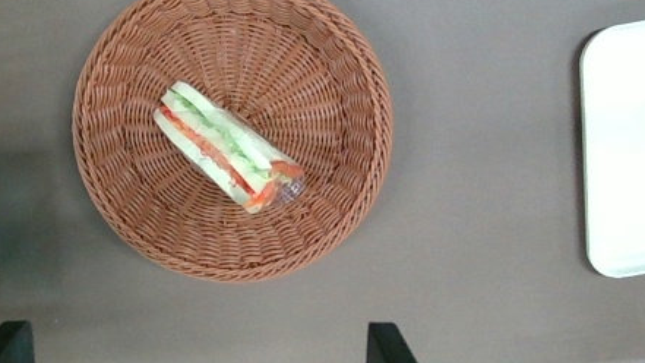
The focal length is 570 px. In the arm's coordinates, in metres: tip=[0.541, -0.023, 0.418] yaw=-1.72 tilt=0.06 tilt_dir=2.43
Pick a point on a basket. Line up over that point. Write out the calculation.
Basket: pixel (261, 43)
Spot straight below the gripper: (244, 120)
Offset right in the picture ≈ 0.015 m
Offset up in the picture ≈ 0.067 m
Picture right, in the arm's axes = (cos(yaw), sin(yaw)) = (cos(-1.72), sin(-1.72)) = (-0.149, -0.989)
Picture up, in the arm's axes = (-sin(yaw), cos(yaw)) = (0.989, -0.149)
Move = offset right × picture right + offset up × picture up = 0.015 × (-0.149, -0.989) + 0.067 × (0.989, -0.149) = (0.064, -0.025) m
Target = tip + move = (0.541, -0.023) + (0.064, -0.025) = (0.605, -0.048) m
Distance to move = √(0.064² + (-0.025)²) = 0.069 m
Lined up before moving (within 0.02 m)? 0.069 ≥ 0.02, so no
